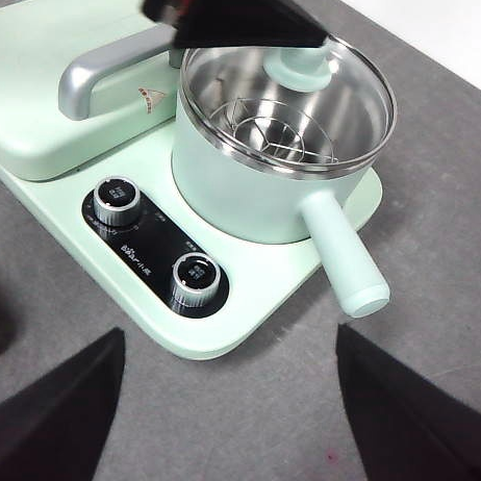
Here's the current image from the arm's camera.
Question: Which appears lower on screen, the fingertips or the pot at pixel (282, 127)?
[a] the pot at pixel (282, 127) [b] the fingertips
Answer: b

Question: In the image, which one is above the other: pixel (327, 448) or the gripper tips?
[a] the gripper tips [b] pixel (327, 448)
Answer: a

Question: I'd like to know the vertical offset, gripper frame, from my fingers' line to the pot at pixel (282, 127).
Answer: up by 0.9cm

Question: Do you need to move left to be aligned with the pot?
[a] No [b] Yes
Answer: a

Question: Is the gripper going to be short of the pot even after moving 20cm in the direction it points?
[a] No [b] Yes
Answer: b

